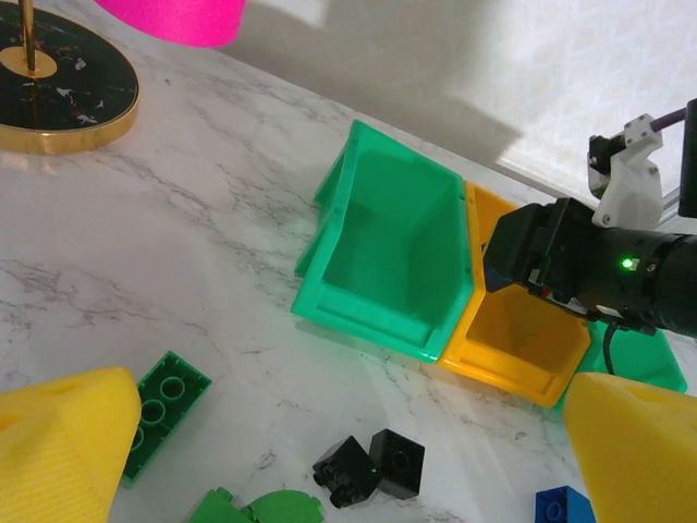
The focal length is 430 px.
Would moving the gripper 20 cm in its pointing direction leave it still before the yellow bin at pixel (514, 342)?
Yes.
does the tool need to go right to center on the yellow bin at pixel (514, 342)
Yes.
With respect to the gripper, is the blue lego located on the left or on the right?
Looks like right.
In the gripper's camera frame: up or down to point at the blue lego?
I'd say down.
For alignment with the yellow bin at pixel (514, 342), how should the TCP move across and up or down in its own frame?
It's 15.4 cm to the right and 19.6 cm down.
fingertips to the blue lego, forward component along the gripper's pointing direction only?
It's 11.8 cm.
